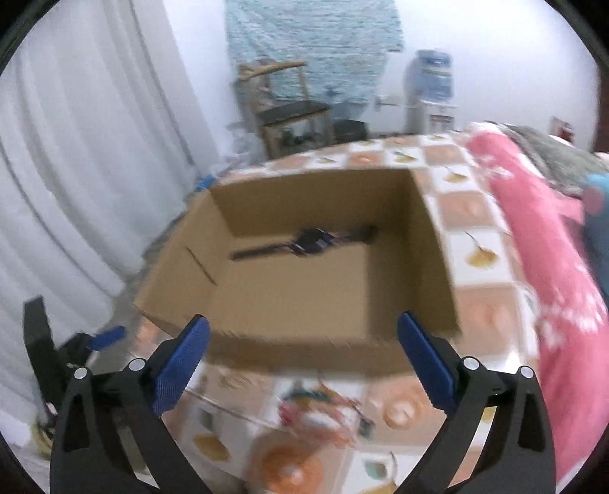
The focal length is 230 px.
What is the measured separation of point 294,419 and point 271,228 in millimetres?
289

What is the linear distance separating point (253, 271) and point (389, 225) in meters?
0.225

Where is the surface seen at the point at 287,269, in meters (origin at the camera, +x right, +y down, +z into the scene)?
(-0.022, 0.028, 0.356)

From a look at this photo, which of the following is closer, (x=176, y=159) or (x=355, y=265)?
(x=355, y=265)

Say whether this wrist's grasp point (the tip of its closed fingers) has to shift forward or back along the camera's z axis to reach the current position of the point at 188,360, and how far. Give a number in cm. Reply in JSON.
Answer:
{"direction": "back", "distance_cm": 4.8}

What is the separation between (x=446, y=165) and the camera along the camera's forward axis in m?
0.421

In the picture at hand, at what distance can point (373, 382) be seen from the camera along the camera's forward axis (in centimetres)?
22.4

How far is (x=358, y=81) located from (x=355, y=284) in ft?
5.631

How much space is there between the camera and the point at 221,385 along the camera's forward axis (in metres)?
0.256

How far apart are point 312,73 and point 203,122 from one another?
2.886ft

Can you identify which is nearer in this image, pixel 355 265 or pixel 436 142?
pixel 355 265

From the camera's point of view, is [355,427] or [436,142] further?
[436,142]

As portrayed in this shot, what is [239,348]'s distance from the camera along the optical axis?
21.7 cm

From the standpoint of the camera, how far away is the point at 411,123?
5.018 feet

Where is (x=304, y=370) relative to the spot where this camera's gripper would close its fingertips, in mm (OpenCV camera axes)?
(2, 100, 116)

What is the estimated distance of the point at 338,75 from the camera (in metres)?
1.364

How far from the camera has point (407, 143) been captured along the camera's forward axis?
20.84 inches

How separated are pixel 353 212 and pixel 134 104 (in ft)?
5.039

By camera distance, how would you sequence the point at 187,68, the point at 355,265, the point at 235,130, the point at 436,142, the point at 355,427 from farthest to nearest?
the point at 235,130
the point at 187,68
the point at 436,142
the point at 355,265
the point at 355,427

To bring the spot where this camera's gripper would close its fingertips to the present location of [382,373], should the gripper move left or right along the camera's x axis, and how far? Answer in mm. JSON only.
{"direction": "right", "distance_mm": 87}

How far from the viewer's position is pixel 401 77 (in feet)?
4.116

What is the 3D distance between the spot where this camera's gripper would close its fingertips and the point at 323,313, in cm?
17.4

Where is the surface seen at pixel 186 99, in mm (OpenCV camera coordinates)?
(-771, -1017, 1186)

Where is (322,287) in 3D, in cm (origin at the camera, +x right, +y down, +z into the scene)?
(2.8, 5.0, 32.2)

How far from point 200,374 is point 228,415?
7.5 centimetres

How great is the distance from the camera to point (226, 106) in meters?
1.501

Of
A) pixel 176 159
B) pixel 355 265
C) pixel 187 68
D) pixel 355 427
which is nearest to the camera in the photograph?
pixel 355 427
